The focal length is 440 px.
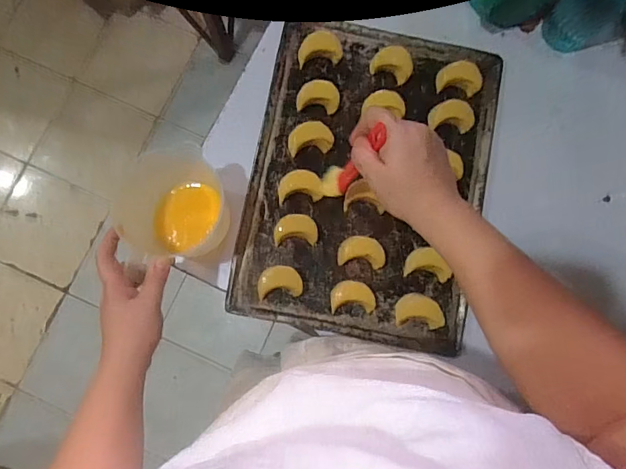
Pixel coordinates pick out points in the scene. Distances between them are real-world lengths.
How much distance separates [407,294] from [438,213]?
0.803ft

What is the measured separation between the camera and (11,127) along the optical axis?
1.470 m

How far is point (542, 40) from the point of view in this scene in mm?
685

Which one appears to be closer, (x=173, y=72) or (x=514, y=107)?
(x=514, y=107)

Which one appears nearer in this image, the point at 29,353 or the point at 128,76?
the point at 29,353

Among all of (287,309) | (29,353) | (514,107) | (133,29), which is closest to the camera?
(287,309)

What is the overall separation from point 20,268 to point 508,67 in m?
1.435

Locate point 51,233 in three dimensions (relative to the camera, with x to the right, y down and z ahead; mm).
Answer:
(-824, -3, 1396)

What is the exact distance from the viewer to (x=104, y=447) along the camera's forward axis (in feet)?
1.275

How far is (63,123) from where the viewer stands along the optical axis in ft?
4.834

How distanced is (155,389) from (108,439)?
37.99 inches

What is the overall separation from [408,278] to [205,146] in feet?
1.143

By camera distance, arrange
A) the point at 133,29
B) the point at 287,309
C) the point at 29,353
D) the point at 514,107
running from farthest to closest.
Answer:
the point at 133,29, the point at 29,353, the point at 514,107, the point at 287,309

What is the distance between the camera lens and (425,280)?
63.4 cm

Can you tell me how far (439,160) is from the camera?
42.0 cm

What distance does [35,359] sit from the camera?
1.348 m

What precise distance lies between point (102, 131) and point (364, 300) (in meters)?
1.221

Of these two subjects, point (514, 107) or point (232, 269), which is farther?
point (514, 107)

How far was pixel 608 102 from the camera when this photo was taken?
0.691m

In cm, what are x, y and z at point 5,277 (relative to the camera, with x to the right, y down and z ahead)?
(-94.7, 13.1, 136.6)

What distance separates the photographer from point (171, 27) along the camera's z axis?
59.35 inches

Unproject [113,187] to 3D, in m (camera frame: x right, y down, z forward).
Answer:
(-0.647, -0.153, 1.439)

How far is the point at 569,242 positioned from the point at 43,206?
4.786ft
